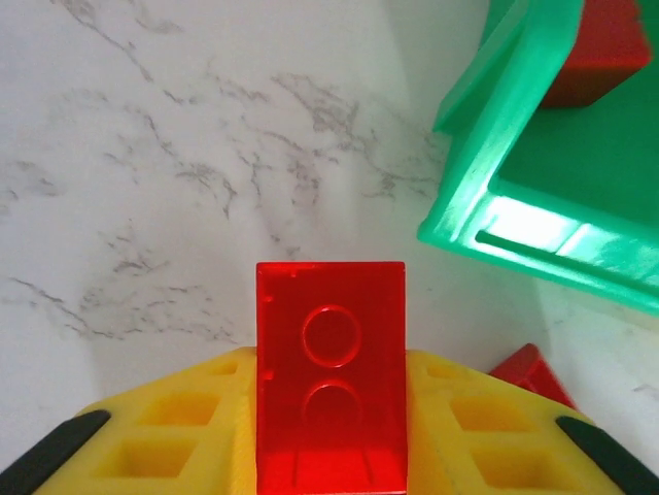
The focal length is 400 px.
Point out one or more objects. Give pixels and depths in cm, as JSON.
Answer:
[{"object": "translucent red brick", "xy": [330, 375], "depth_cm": 8.5}]

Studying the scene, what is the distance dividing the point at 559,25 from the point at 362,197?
0.086 m

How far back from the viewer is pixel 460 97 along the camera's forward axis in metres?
0.148

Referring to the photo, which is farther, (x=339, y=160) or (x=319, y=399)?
(x=339, y=160)

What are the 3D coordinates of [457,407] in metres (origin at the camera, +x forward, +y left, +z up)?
(0.068, -0.022, -0.028)

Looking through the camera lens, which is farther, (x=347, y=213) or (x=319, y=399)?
(x=347, y=213)

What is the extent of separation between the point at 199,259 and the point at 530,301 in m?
0.132

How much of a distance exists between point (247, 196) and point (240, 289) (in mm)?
36

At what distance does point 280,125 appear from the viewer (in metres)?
0.163

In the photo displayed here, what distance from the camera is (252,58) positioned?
0.543ft

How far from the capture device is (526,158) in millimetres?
170

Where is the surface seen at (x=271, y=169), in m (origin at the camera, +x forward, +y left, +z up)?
(0.160, 0.022, 0.030)

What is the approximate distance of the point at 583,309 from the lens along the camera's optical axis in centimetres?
16.5

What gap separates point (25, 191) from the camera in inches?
5.84

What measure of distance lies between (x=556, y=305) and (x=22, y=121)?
222 millimetres

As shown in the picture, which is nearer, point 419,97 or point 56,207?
point 56,207

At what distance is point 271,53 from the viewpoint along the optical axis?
16.7 cm

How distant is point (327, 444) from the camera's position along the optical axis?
3.28 inches
